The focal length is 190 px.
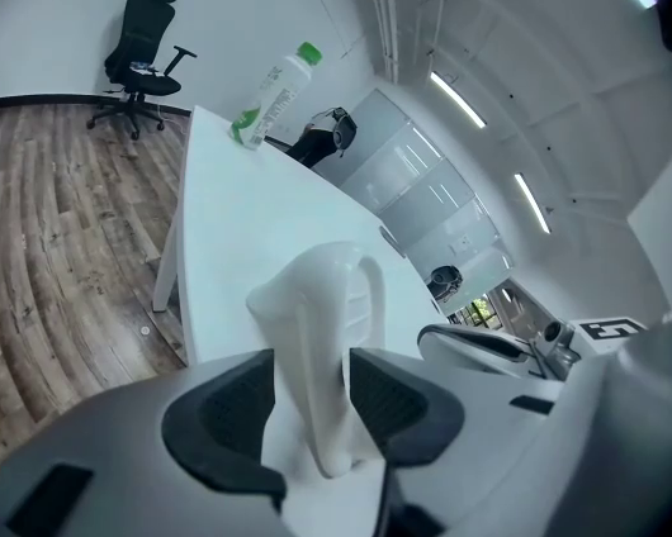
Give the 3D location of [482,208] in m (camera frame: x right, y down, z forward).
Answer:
(3.287, -1.290, 3.653)

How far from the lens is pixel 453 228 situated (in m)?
4.000

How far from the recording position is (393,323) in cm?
33.7

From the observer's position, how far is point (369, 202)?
432.2 centimetres

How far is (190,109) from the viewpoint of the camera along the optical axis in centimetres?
139.1

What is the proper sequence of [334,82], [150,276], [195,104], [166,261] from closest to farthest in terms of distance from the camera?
[166,261] → [150,276] → [195,104] → [334,82]

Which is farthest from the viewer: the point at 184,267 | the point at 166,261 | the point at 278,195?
the point at 166,261

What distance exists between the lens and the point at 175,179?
978mm

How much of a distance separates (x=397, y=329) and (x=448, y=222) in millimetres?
4525

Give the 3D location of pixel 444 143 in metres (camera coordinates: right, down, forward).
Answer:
(2.384, -2.621, 3.394)

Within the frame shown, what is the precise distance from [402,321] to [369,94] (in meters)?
4.996

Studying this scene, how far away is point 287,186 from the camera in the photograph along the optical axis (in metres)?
0.309

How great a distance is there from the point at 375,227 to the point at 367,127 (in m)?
4.217

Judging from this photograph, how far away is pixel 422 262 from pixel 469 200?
1.771 m

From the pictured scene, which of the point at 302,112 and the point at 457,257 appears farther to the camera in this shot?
the point at 457,257

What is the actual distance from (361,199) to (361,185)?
0.326 metres

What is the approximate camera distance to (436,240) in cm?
419.0

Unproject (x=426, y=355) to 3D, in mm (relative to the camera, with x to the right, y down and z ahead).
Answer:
(77, 72, 148)

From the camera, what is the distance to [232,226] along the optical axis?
16.1 centimetres

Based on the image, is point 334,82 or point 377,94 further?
point 377,94

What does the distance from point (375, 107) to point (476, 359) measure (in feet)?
16.320

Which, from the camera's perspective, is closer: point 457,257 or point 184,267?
point 184,267

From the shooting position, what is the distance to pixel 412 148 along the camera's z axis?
362.2 cm
